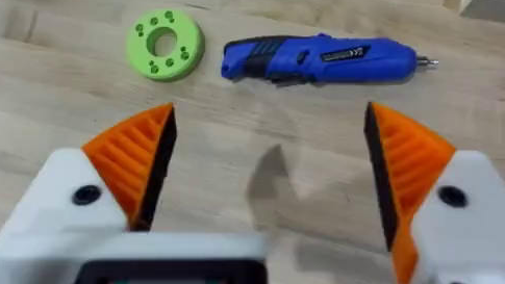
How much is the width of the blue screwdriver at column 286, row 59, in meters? 0.050 meters
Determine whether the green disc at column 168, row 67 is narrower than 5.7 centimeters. nope
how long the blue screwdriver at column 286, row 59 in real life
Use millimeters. 222 millimeters
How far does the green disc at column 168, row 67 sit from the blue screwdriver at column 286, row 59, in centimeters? 13.8 centimeters
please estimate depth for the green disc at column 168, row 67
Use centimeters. 43.6 centimeters
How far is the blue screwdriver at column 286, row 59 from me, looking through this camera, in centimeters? 40.0 centimeters
